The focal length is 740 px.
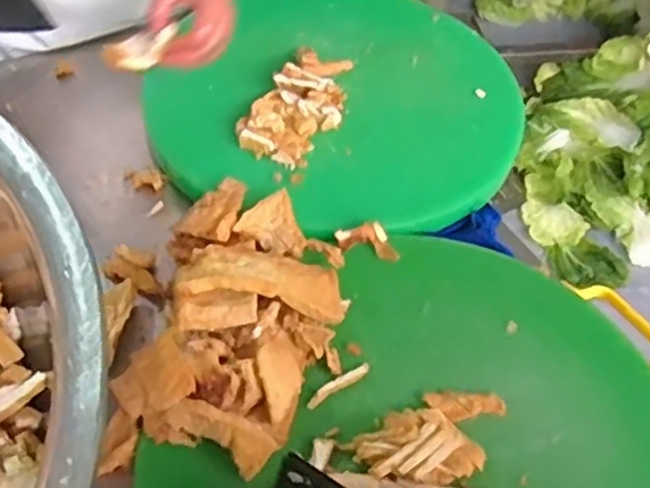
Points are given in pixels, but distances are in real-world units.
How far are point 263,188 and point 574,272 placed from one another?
1269 millimetres

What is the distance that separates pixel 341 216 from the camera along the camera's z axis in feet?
2.27

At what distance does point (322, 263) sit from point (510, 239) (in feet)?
0.65

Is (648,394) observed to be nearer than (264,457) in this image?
No

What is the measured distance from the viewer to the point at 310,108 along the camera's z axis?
2.473ft

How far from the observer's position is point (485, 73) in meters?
0.83

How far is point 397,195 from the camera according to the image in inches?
28.59

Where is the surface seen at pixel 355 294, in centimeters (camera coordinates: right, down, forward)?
(2.6, 4.4, 64.4)

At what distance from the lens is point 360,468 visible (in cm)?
53.8

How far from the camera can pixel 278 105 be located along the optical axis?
75.4 cm

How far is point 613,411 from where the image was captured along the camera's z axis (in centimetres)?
58.4

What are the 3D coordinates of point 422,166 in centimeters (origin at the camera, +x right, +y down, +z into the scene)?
(9.9, -7.9, 74.9)

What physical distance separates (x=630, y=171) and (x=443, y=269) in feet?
4.63

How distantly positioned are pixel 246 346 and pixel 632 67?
1.79 metres

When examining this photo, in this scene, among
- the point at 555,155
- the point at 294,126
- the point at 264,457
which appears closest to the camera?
the point at 264,457

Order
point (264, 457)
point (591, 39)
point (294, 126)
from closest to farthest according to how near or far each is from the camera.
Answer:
point (264, 457), point (294, 126), point (591, 39)

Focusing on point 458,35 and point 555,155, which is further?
point 555,155

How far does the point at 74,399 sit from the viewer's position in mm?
397

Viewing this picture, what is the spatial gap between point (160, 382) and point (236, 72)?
15.83 inches

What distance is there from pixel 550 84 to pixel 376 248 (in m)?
1.64

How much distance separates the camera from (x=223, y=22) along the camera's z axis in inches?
27.79

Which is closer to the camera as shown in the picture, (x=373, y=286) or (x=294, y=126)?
(x=373, y=286)

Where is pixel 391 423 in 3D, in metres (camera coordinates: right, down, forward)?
(0.049, 0.133, 0.546)
